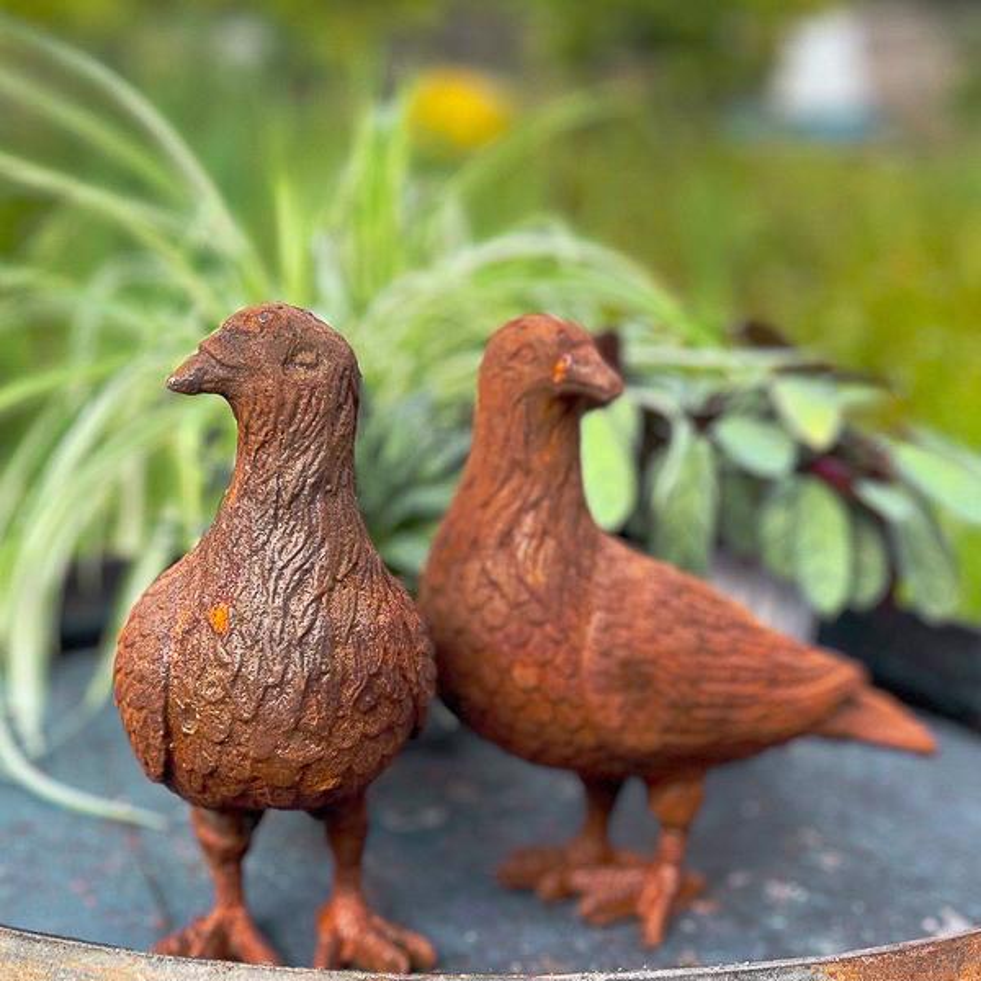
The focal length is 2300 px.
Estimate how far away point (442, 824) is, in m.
0.91
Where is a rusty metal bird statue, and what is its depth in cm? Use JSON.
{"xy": [277, 643], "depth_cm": 69.1}
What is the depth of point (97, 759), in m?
0.95
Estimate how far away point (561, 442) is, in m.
0.78
